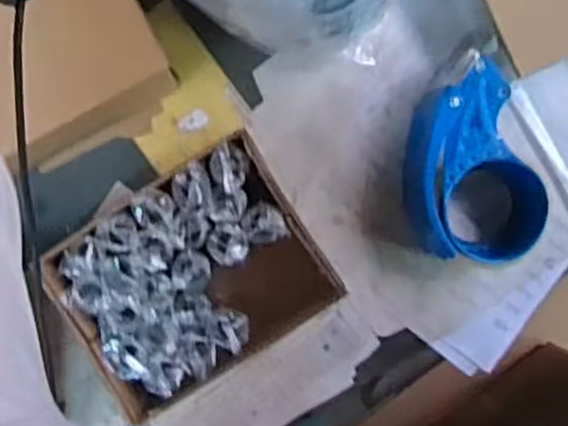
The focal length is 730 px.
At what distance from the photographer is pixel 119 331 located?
518 millimetres

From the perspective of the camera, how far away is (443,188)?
0.56m

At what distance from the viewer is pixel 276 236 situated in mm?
526

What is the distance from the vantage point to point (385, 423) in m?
0.85

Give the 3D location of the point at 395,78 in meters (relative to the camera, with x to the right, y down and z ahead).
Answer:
(0.089, -0.109, 0.610)

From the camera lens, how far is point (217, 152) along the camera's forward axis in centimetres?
52.0

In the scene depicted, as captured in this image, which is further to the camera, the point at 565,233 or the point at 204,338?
the point at 565,233

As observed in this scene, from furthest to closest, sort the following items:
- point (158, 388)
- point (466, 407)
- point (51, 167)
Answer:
point (466, 407) > point (51, 167) > point (158, 388)

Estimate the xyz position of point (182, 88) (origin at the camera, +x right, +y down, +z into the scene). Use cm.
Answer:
(-8.3, -10.2, 59.5)

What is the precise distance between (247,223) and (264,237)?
15 mm

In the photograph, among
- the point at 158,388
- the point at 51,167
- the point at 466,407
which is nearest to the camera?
the point at 158,388

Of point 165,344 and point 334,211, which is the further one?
point 334,211

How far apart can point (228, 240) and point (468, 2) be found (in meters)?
0.28

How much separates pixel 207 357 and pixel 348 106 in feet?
0.77

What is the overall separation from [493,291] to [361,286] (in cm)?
10.7

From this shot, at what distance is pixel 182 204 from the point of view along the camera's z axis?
0.52m

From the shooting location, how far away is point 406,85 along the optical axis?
61.1 cm

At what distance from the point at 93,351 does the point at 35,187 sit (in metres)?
0.16

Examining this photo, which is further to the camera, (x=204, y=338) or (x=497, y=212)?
(x=497, y=212)

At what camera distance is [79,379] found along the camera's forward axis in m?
0.60

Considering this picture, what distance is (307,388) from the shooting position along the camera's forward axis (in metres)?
0.61

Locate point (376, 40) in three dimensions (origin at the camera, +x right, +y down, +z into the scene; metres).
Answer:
(0.073, -0.140, 0.609)

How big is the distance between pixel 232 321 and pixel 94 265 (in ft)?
0.35
